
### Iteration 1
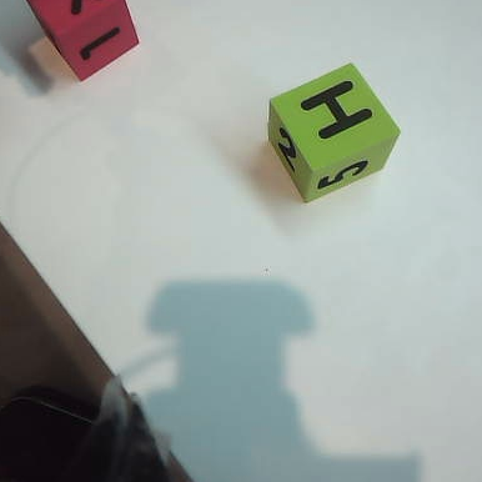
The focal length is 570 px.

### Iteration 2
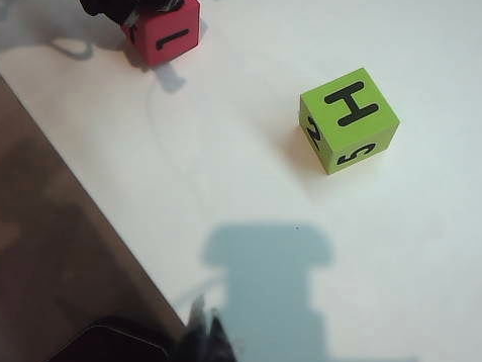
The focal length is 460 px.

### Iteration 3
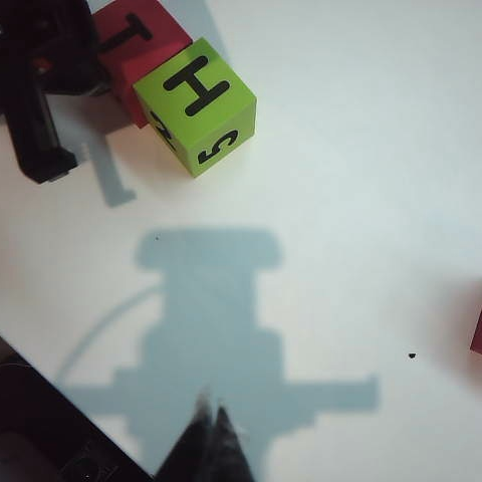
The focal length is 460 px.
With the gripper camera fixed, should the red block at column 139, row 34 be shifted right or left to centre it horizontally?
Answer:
Right
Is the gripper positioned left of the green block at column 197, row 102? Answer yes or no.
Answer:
No
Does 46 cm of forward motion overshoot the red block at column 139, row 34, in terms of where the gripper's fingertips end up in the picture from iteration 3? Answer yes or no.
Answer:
Yes
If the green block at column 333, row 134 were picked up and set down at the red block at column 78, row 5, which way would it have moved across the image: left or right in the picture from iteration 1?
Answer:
Left
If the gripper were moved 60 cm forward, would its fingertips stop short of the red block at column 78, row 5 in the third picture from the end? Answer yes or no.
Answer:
No
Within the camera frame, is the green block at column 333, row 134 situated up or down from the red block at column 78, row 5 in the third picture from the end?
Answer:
Down
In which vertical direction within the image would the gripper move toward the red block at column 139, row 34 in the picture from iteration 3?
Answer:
Up
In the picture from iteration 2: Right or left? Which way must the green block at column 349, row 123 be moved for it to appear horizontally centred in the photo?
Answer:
Left
